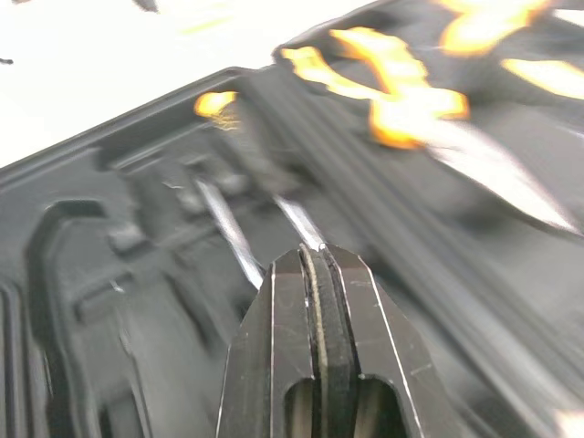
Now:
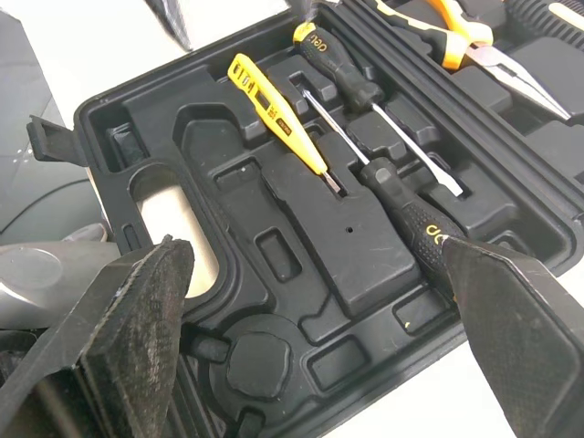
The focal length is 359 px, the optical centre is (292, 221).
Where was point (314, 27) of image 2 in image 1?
[232, 98]
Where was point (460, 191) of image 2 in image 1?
hidden
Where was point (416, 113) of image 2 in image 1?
[343, 217]
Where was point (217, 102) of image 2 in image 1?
[95, 198]
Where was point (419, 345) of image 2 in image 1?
out of view
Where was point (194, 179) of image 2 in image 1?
[24, 316]
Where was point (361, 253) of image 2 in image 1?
out of view
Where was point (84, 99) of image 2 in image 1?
out of view
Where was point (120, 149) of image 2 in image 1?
out of view
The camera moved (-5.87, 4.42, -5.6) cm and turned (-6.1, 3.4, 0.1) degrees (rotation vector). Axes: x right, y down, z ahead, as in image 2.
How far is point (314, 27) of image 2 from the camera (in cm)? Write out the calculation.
Same point in image 1: (232, 98)
Lens distortion: small
With the camera's turn undone = (232, 98) rotated by (6.1, -3.4, -0.1) degrees = (206, 52)
Disparity in x = 206 - 314 = -108 px
Pixels from centre = 206 - 292 = -86 px
Depth = (focal length × move right - pixels from centre × move ahead) / disparity = (359 × (-5.87) - (-86) × (-5.6)) / (-108) = (-2107.33 - 481.6) / (-108) = -2588.93 / (-108) = 24.0 cm
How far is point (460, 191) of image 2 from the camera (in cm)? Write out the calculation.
Same point in image 1: hidden, so can't triangulate
Depth ≈ 18.1 cm
